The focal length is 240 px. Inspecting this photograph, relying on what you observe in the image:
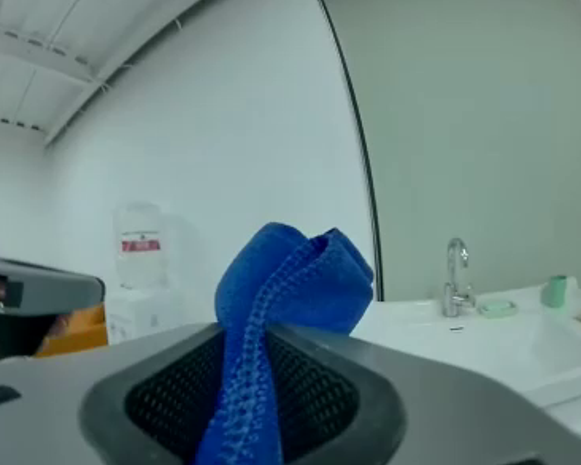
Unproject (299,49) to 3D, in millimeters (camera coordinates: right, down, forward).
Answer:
(73, -884, 982)

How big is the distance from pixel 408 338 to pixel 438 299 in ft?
1.268

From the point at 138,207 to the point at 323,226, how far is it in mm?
936

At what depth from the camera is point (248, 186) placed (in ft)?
3.626

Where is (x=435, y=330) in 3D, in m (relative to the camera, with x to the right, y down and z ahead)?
(0.448, 0.303, 0.680)

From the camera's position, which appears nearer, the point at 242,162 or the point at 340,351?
the point at 340,351

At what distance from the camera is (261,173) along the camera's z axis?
108.0 cm

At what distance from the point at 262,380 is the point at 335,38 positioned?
4.884ft

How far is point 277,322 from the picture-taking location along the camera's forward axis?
0.368 feet

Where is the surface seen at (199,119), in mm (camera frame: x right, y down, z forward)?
(-516, -653, 1214)

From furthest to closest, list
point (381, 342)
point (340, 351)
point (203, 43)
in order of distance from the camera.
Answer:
point (203, 43) → point (381, 342) → point (340, 351)

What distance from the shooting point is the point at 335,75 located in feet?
3.055

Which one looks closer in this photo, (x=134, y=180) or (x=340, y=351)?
(x=340, y=351)

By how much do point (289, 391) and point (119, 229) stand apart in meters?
1.288

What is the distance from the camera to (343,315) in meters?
0.130

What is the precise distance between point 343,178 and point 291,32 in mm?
821

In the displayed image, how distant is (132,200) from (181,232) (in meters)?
0.589

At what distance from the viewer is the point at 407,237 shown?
1.002 meters

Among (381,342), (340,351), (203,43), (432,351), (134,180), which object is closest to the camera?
(340,351)

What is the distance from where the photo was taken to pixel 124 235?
3.366 ft

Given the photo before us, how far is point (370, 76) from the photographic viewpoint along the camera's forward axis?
101.5cm

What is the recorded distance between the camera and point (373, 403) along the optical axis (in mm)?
54

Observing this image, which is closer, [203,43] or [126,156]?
[203,43]
